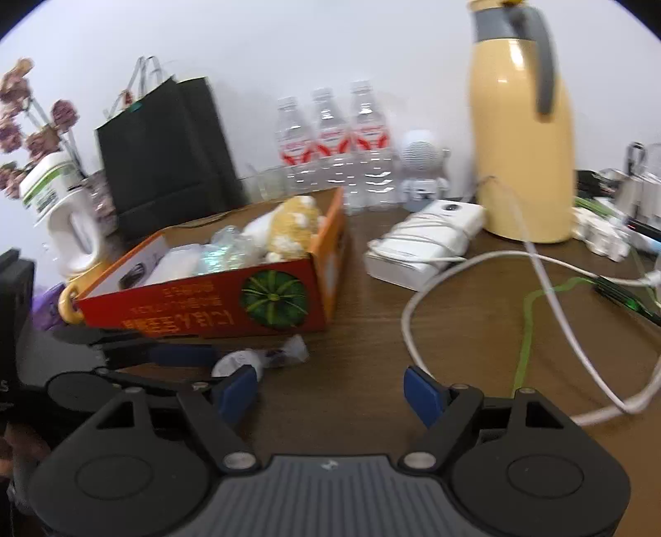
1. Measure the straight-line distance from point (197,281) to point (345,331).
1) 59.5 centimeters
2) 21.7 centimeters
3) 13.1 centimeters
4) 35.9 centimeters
3)
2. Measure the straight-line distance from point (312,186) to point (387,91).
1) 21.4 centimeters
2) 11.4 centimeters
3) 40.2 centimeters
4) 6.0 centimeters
1)
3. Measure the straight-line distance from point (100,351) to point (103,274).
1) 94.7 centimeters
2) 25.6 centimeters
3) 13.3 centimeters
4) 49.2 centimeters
2)
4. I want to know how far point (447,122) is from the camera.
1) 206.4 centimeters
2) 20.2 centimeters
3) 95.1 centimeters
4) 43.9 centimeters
4)
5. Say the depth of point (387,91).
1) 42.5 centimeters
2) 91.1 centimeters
1)
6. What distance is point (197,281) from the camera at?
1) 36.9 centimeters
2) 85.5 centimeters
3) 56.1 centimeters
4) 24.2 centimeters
4)
